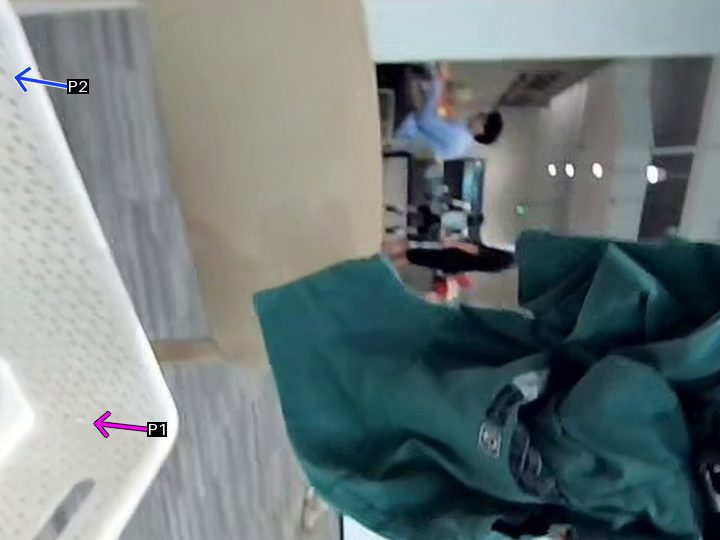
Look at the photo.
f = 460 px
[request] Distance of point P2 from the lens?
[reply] The camera is 309 mm from point P2.
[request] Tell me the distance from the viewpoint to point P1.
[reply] I'd say 438 mm.
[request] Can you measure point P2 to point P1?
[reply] They're about 293 mm apart.
